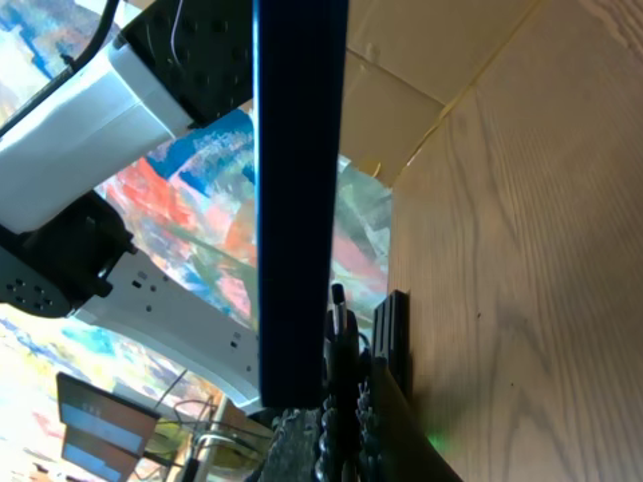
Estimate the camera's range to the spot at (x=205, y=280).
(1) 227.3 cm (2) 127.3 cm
2
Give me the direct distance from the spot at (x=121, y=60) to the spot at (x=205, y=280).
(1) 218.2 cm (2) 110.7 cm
2
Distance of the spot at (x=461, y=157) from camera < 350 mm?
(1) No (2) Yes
1
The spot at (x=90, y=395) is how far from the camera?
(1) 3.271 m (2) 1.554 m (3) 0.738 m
2
